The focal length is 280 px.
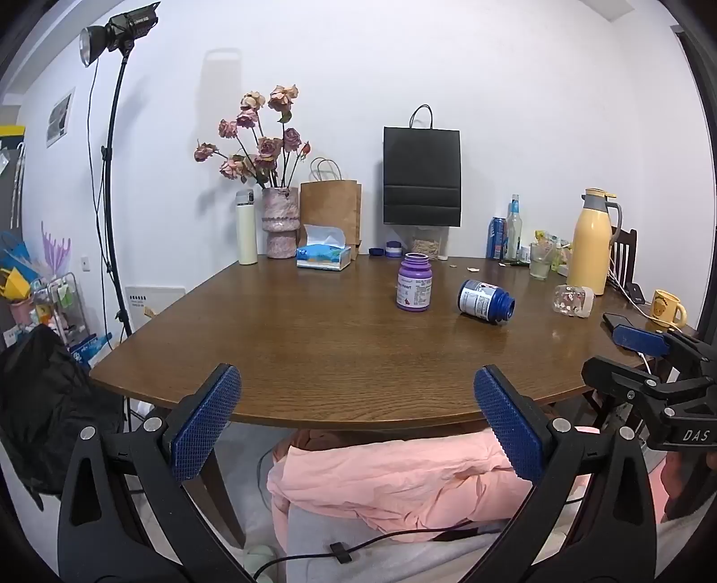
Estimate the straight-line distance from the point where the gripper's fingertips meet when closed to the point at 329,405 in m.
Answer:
0.16

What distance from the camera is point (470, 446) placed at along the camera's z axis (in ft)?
0.80

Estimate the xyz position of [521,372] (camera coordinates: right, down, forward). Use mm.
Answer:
(217, 115, 301)

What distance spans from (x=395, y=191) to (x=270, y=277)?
18.02 inches

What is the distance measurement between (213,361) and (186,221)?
87.7 centimetres

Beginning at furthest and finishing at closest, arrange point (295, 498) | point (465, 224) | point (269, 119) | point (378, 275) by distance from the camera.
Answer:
point (465, 224) → point (269, 119) → point (378, 275) → point (295, 498)

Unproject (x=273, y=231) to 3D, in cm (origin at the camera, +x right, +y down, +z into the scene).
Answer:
(-26.6, -17.3, 85.3)

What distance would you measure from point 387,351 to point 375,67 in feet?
3.17

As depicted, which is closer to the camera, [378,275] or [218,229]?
[378,275]

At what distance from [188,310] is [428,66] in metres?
1.09

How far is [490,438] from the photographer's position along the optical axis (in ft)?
0.81

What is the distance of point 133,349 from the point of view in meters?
0.32

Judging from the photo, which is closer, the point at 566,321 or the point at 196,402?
the point at 196,402

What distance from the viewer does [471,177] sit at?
904mm

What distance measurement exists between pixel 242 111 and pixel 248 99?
0.167ft

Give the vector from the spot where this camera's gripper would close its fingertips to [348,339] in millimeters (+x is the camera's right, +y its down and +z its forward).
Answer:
(-10, 45, 266)

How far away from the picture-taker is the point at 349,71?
77.9cm

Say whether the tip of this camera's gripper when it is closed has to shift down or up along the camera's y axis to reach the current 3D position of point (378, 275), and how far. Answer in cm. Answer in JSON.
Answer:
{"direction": "up", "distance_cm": 6.0}

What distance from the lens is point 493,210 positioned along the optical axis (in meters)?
0.94

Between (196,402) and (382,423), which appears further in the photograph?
(382,423)

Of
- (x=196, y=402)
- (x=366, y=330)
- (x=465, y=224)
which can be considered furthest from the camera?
(x=465, y=224)

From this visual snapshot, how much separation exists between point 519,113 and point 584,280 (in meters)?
0.70

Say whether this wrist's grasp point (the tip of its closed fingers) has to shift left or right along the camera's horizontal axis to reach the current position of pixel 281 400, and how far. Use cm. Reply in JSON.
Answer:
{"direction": "left", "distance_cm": 7.8}

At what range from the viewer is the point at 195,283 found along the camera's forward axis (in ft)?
3.39

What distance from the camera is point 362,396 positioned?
0.912ft

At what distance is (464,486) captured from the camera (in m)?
0.24

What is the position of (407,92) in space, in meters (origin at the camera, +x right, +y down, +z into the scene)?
(0.185, -0.688, 0.803)
